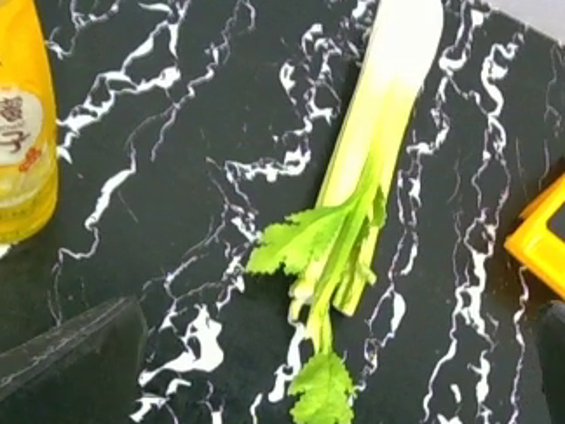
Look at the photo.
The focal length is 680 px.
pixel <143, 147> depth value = 17.8 in
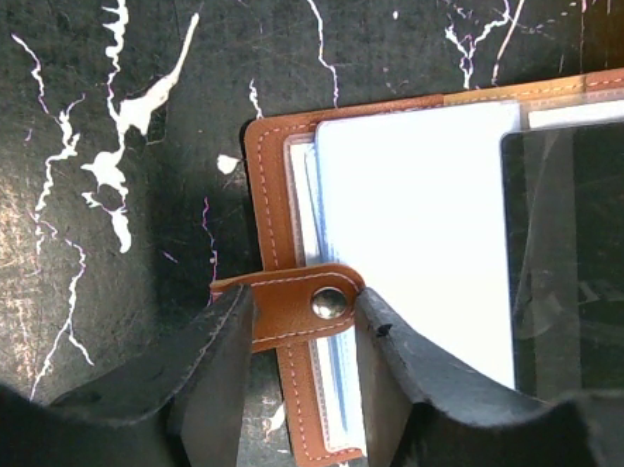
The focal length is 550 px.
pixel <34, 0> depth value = 5.2 in
